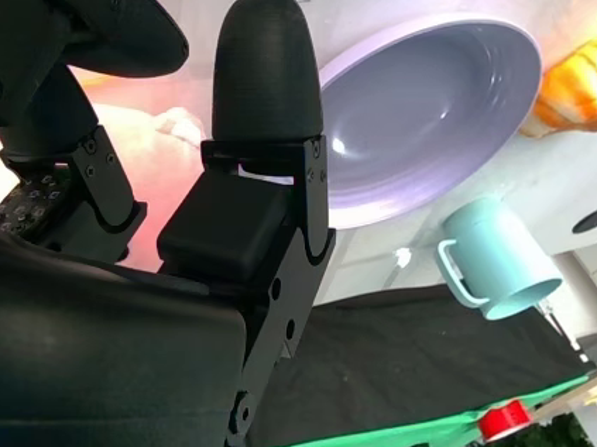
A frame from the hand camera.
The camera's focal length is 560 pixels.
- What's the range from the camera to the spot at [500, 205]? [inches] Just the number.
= 22.2
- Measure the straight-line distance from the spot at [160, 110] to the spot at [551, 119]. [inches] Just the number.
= 11.0
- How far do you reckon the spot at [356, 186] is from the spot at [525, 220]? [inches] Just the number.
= 12.2
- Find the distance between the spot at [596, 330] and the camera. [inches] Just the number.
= 81.5
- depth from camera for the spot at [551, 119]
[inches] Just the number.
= 16.1
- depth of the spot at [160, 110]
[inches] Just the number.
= 11.8
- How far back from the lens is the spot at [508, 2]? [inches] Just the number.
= 13.2
